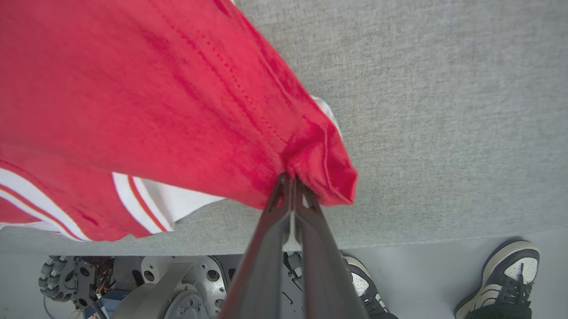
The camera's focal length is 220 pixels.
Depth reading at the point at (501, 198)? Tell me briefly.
The depth is 4.8 in.
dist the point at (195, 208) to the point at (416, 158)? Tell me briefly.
approx 5.2 in
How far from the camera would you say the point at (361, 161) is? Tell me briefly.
Around 4.7 in.
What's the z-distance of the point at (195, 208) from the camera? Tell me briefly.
5.3 in, roughly.
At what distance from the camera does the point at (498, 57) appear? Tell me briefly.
Somewhere near 3.8 in.
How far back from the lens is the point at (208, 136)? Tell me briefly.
The depth is 4.3 in.
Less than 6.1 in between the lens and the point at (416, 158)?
Yes
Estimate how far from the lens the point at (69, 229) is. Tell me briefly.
It's about 5.7 in away.
